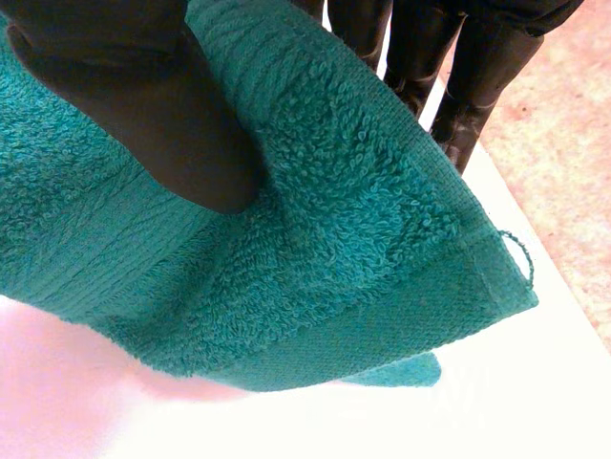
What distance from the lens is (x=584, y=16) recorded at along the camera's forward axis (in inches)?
19.23

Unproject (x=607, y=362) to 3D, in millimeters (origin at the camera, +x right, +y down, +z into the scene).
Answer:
(451, 201, 550)

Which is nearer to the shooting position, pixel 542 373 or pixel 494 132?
pixel 542 373

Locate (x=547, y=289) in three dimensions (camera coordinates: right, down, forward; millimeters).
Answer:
(345, 88, 524)

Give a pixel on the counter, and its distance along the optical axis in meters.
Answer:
[554, 402], 0.407 meters

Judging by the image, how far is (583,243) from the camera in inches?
21.71

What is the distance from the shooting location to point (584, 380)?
47.7 centimetres

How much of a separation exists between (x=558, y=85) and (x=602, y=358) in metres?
0.398

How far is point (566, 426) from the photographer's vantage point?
403 mm

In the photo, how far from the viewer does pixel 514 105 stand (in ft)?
1.859

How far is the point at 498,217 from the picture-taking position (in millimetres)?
529

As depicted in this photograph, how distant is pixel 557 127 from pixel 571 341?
30.0 cm

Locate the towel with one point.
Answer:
[334, 259]

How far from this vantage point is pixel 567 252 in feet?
1.867

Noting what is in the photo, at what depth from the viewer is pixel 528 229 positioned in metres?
0.578

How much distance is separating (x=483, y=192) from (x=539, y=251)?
0.462 feet

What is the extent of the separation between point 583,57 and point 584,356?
1.320 ft
